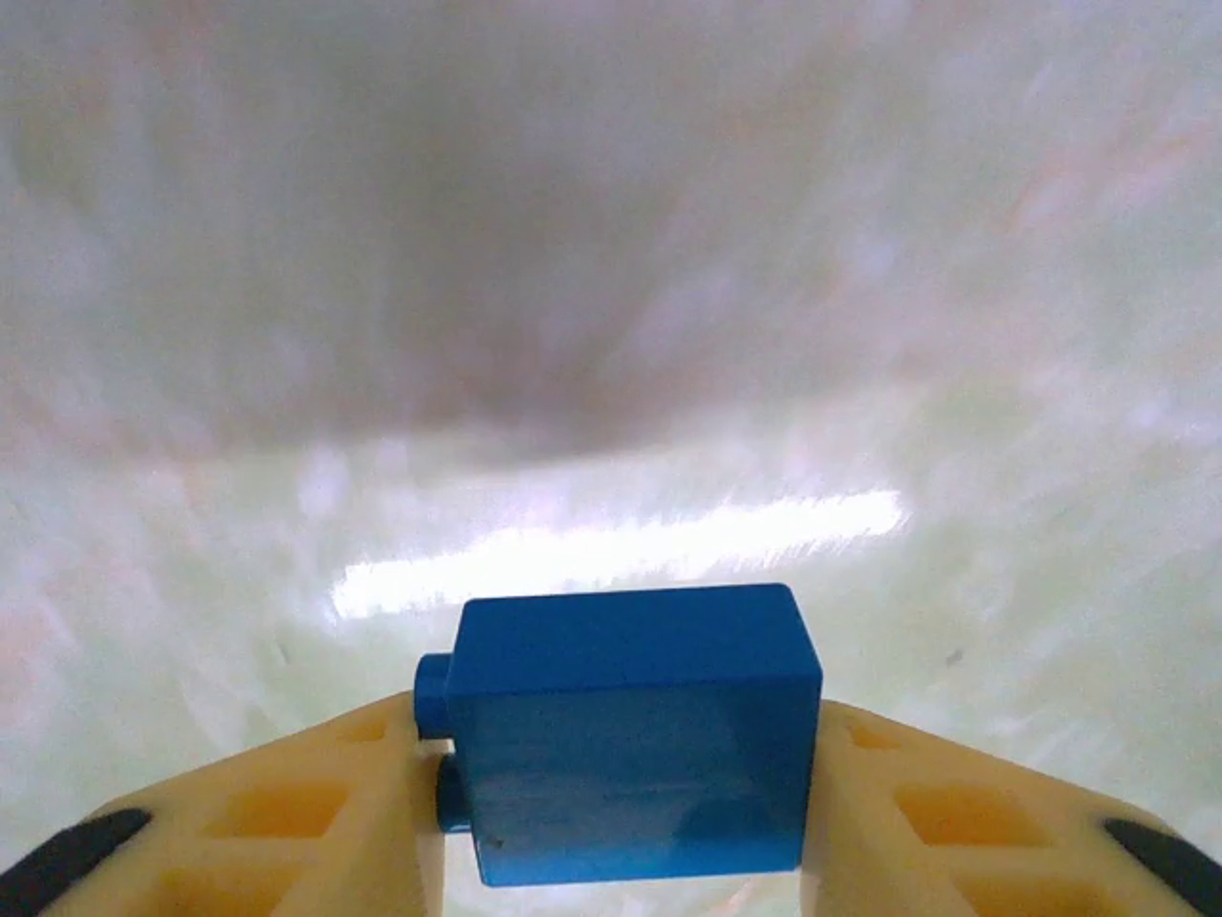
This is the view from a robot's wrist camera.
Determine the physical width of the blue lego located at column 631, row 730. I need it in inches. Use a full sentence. From the image, the width of the blue lego located at column 631, row 730 is estimated at 1.5in.
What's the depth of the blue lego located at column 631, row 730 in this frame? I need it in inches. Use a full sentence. In this image, the depth of the blue lego located at column 631, row 730 is roughly 3.2in.
